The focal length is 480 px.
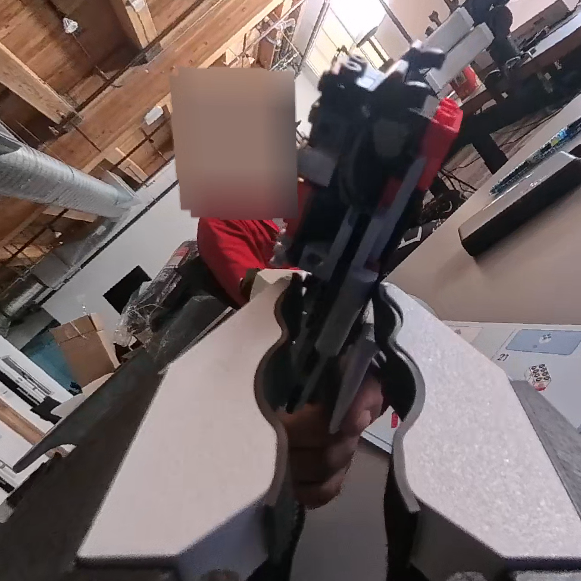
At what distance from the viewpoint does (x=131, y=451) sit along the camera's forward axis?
3.13 inches

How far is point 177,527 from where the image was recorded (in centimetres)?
6.7

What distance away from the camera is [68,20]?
14.578 ft

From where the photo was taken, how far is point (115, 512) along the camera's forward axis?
6.9cm

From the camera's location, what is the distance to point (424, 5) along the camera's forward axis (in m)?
4.818

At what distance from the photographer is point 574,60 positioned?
112.8cm

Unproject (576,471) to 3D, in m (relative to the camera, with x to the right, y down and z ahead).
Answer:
(0.046, 0.029, 0.070)

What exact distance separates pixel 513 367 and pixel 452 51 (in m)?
1.175

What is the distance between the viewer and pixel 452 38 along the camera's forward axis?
4.003 feet

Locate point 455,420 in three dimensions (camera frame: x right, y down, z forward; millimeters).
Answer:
(30, 24, 81)

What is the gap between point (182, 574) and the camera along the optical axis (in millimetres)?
62

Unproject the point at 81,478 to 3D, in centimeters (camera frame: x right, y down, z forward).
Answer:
(-3.1, 2.9, 7.5)

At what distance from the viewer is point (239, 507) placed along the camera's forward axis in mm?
68
